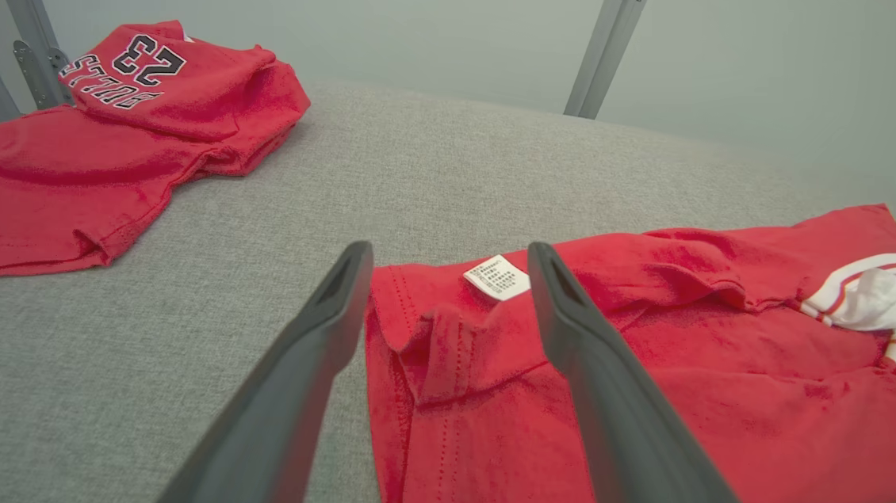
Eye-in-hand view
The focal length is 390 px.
(1) From the camera, how far is the garment seen at [813, 418]?
Solution: 0.165 m.
(2) Does the label seen at [496, 276] measure wider than 0.01 m across? Reply YES or NO.
Solution: YES.
(3) How far would I have to move to get from the label seen at [496, 276] to the garment seen at [813, 418] in a straight line?
Solution: 0.155 m.
